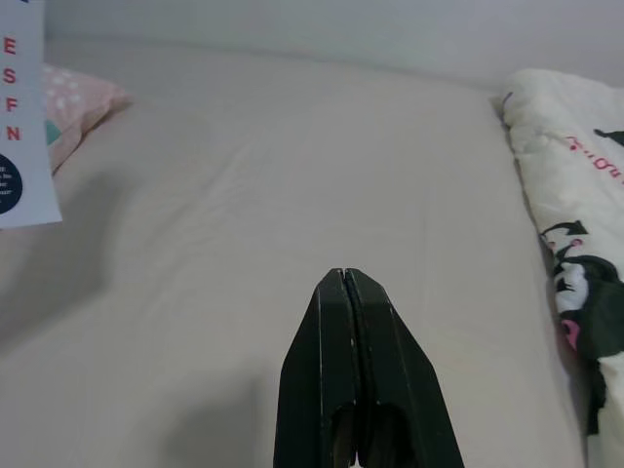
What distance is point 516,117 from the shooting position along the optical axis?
2.176 feet

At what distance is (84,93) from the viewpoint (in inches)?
24.27

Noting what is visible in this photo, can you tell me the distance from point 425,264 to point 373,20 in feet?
1.868

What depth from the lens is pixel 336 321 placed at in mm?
79

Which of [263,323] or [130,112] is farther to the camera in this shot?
[130,112]

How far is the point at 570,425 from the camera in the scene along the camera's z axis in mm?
331

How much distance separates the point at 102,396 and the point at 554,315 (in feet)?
1.401

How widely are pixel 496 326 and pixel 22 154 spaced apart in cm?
40.8

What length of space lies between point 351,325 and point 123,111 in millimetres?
709

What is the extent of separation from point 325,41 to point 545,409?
751 mm

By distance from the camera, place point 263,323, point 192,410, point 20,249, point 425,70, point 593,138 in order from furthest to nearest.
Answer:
point 425,70 → point 593,138 → point 20,249 → point 263,323 → point 192,410

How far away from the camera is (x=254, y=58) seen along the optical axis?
833 mm

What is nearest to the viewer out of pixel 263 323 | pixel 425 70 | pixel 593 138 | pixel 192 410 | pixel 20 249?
pixel 192 410

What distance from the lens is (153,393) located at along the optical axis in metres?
0.330

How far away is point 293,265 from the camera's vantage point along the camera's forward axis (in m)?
0.429

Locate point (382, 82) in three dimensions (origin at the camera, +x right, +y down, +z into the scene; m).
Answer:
(0.141, -0.291, 0.788)

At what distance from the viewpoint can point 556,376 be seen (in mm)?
358

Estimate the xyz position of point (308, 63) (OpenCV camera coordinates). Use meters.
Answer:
(-0.005, -0.343, 0.826)

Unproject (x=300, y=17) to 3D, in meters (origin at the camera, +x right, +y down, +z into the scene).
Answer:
(-0.021, -0.431, 0.809)

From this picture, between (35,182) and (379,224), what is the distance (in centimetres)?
34.7

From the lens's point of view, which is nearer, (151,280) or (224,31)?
(151,280)

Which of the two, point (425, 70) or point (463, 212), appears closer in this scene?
point (463, 212)

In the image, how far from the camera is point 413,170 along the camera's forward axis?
1.887 ft
